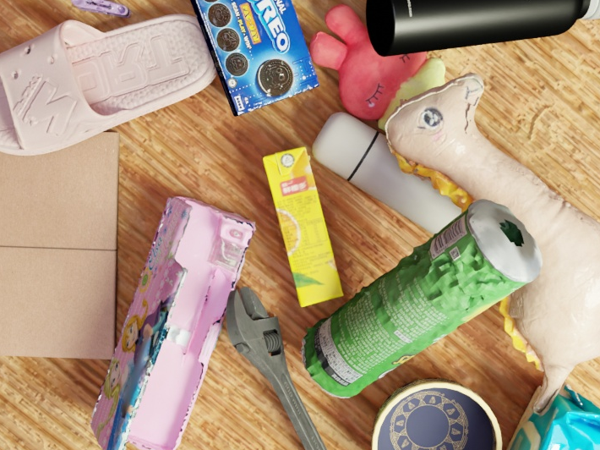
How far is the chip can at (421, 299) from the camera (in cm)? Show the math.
Edge pixels: (305, 368), (524, 226)
Real size parallel to the image plane ≈ 21.1 cm
Size in pixels = √((524 - 305)² + (368 - 226)²) = 261 px
Focal length ≈ 780 px
Distance = focal length · real size / size in pixels = 780 · 21.1 / 261 = 63.1 cm
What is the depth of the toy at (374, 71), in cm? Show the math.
Edge pixels: (312, 36), (400, 89)
Real size parallel to the image plane ≈ 9.0 cm
Size in pixels = √((400 - 312)² + (89 - 36)²) = 103 px
Distance = focal length · real size / size in pixels = 780 · 9.0 / 103 = 68.2 cm
